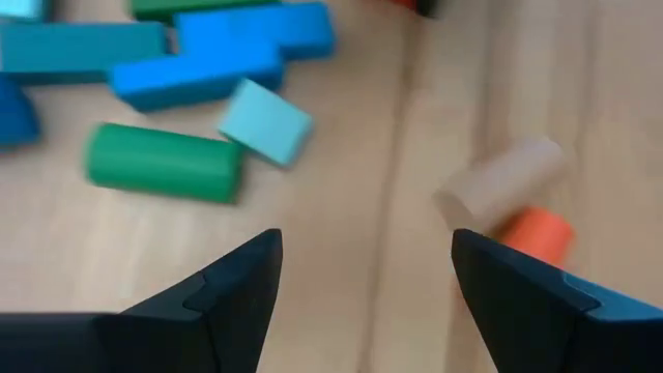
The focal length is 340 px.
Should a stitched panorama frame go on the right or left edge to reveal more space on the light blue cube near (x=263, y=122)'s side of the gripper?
left
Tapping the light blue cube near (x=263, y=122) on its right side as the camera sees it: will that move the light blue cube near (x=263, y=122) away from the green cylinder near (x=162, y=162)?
no
